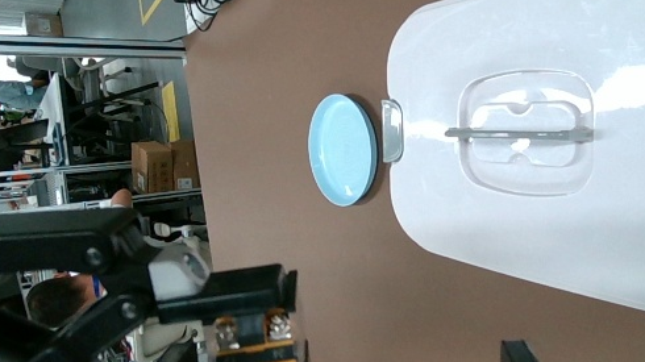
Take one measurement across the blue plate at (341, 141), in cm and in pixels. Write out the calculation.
Actual size ~ 18.0 cm
Edge pixels: (342, 95), (342, 206)
Apparent size = 206 - 95 = 111 px
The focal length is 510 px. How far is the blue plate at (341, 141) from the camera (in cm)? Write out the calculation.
Distance from the camera = focal length * actual size / apparent size = 510 * 18.0 / 111 = 82.7 cm
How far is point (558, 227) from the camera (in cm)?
38.2
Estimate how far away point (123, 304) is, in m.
0.274
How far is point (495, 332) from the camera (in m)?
0.626
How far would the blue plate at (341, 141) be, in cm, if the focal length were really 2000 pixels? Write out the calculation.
Distance from the camera = focal length * actual size / apparent size = 2000 * 18.0 / 111 = 324.3 cm
